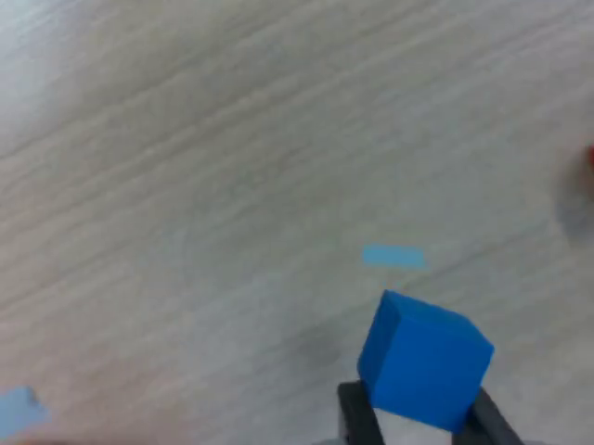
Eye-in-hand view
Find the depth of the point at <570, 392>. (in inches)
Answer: About 9.1 in from the camera.
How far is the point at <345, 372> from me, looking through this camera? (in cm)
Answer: 22.1 cm or so.
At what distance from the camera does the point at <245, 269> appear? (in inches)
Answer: Around 8.2 in.
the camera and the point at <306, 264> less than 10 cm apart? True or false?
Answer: false
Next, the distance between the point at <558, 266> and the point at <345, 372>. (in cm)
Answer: 9.0 cm
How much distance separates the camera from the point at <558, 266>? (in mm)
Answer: The camera is 216 mm from the point at <558, 266>.
